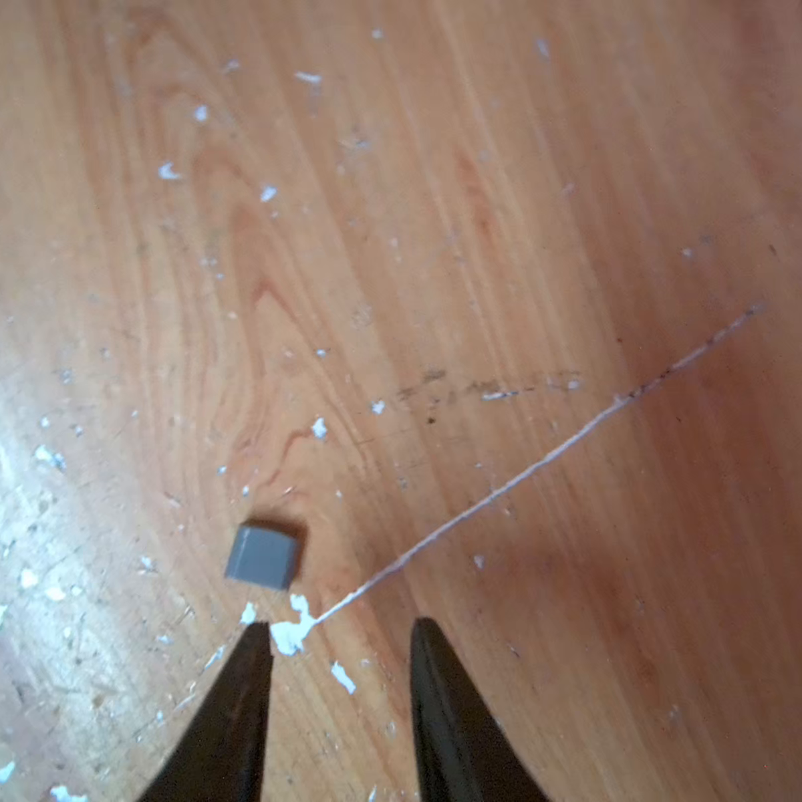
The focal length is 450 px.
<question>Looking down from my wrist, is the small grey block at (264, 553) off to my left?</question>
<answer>Yes</answer>
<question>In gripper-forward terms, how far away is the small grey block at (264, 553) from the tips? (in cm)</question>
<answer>3.5 centimeters</answer>
